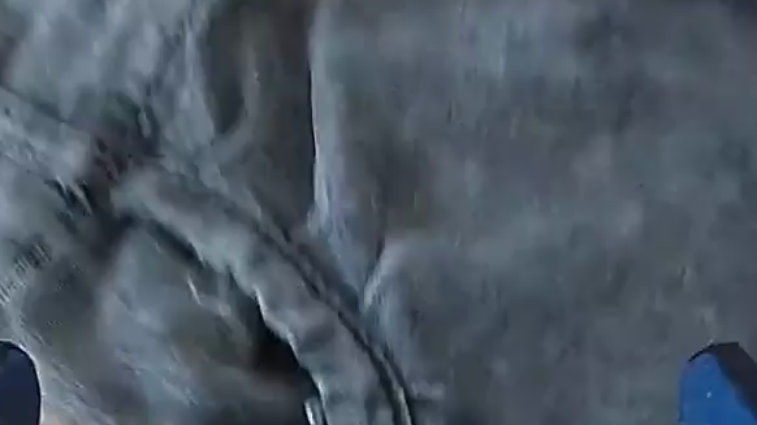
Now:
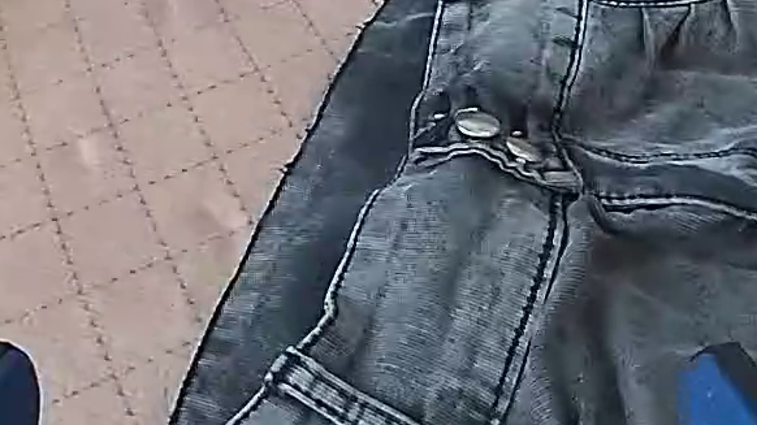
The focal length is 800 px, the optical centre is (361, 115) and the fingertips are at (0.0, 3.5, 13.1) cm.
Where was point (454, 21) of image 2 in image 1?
out of view
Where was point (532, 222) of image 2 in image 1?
out of view
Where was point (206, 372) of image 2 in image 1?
out of view
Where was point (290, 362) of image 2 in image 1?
out of view
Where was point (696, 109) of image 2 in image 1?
out of view
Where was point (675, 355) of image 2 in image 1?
[396, 63]
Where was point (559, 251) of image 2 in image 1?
out of view
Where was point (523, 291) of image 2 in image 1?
out of view
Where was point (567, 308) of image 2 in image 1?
[248, 0]
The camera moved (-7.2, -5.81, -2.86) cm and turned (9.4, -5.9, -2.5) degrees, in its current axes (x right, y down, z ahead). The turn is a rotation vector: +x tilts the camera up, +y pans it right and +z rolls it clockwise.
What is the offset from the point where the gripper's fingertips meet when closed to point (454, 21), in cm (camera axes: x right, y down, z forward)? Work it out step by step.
Match in image 1: out of view, so can't triangulate
Depth by eye ≈ 34.4 cm
Right of the camera = (x − centre x) × depth ÷ focal length = (454 − 361) × 34.4 ÷ 800 = 4.0 cm
Down from the camera = (y − centre y) × depth ÷ focal length = (21 − 115) × 34.4 ÷ 800 = -4.0 cm
Offset = (right, down, depth) − fingertips = (4.0, -4.0, 34.4) − (0.0, 3.5, 13.1) = (4.0, -7.5, 21.3) cm
Between the fingers? no
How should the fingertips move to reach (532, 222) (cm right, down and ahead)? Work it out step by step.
Match in image 1: out of view, so can't triangulate
Depth by eye ≈ 26.0 cm
Right of the camera ≈ 5.7 cm
Down from the camera ≈ 3.6 cm
Offset = (right, down, depth) − fingertips = (5.7, 3.6, 26.0) − (0.0, 3.5, 13.1) = (5.7, 0.1, 12.9) cm
Between the fingers? no
